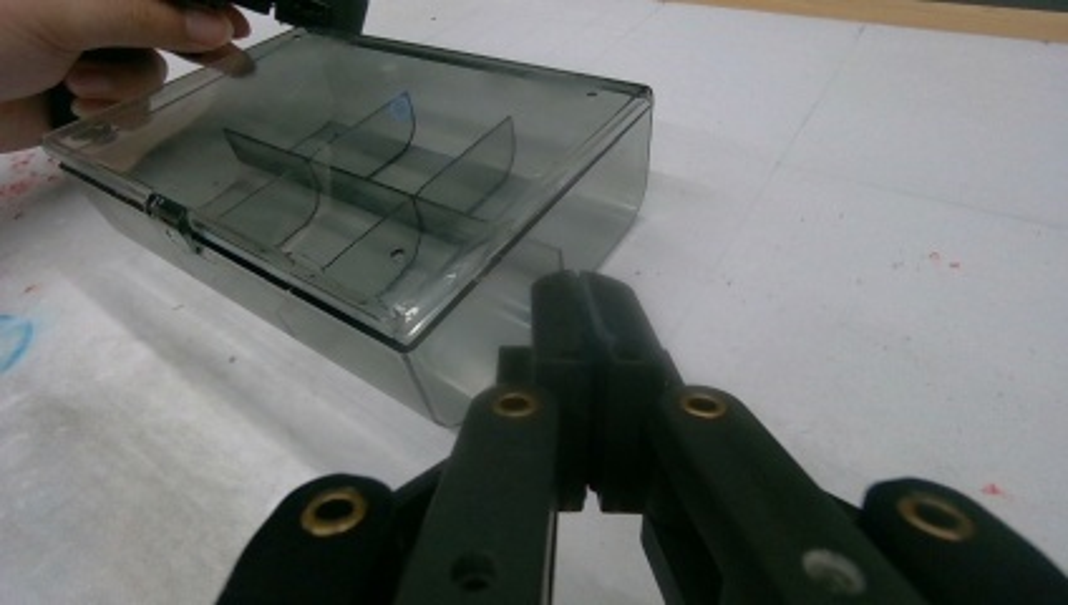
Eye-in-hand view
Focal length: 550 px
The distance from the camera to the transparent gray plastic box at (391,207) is nine inches.
